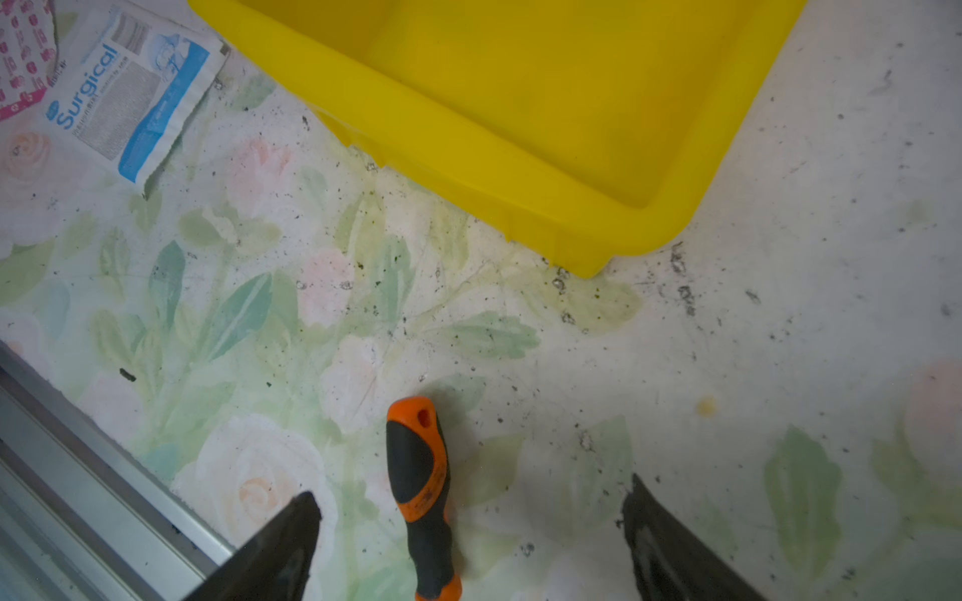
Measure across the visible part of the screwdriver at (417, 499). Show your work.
Actual size ≈ 2.0 cm
Edges: (396, 502), (447, 497)
Size in the image = √((447 − 396)² + (502 − 497)²) = 51 px
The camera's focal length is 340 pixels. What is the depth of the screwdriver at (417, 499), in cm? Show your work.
Depth = focal length × actual size ÷ size in the image = 340 × 2.0 ÷ 51 = 13.3 cm
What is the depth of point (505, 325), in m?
0.157
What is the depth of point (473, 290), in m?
0.161
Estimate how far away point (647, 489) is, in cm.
14.1
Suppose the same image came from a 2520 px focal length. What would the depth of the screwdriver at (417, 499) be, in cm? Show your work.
Depth = focal length × actual size ÷ size in the image = 2520 × 2.0 ÷ 51 = 98.8 cm
